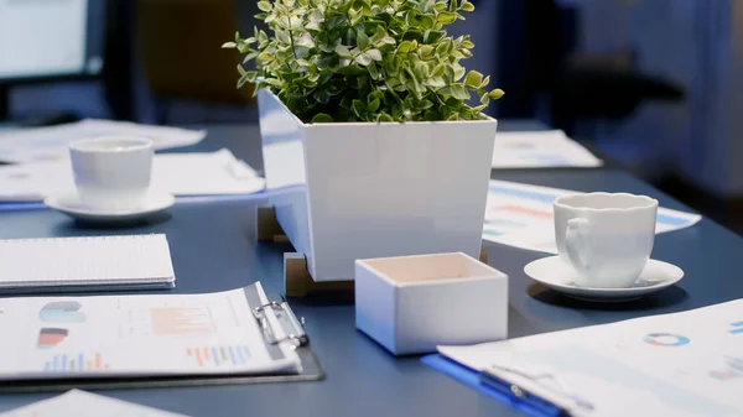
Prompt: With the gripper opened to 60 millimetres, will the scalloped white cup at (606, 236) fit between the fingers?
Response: No

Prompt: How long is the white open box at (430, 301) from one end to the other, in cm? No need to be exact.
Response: It's about 12 centimetres long.

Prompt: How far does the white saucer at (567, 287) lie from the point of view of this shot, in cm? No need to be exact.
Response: 142 centimetres, roughly.

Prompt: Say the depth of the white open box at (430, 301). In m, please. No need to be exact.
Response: It's about 1.29 metres away.

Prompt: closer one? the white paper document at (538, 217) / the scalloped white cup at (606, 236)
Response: The scalloped white cup is closer to the camera.

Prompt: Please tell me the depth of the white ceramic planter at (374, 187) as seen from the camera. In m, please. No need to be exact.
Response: 1.45 metres, roughly.

